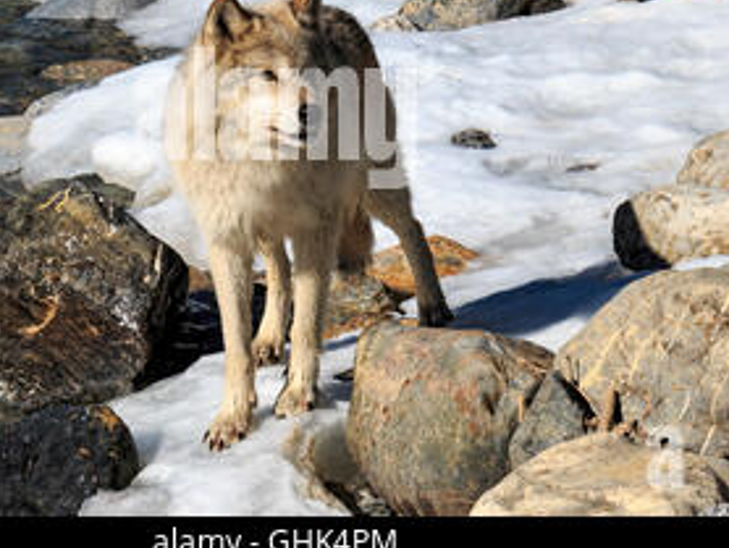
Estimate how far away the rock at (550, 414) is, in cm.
498.0
